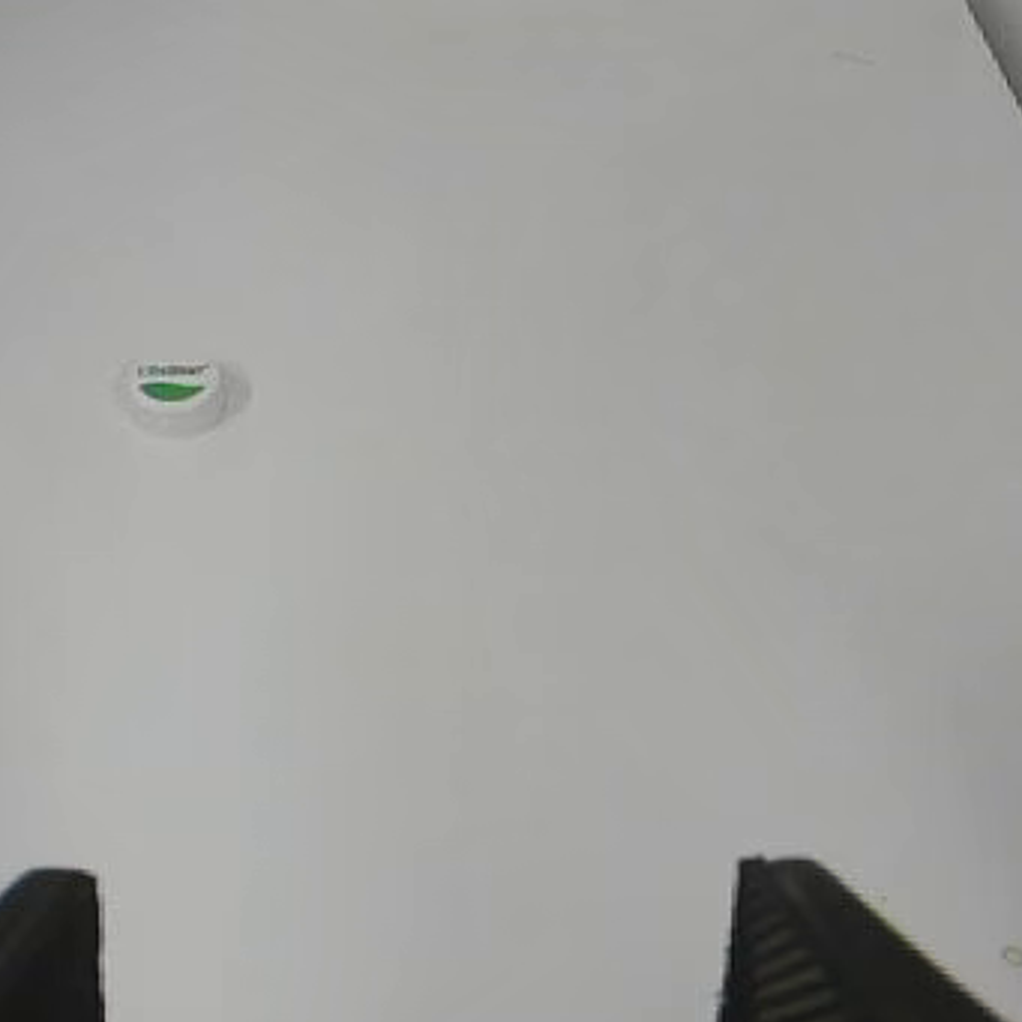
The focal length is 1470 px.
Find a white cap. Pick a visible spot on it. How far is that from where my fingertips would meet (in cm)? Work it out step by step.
Where the fingertips would meet: at (425, 972), depth: about 12.1 cm
White cap: at (175, 397), depth: about 47.9 cm
Ahead = object depth - fingertip depth = 47.9 - 12.1 = 35.8 cm
Right of the fingertips: about -8.5 cm
Down from the fingertips: about -11.2 cm
Straight-line distance = sqrt(ahead^2 + right^2 + down^2) = sqrt(35.8^2 + (-8.5)^2 + (-11.2)^2) = 38.5 cm
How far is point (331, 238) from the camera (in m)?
0.537
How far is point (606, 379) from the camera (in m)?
0.501
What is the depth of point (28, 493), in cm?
46.0
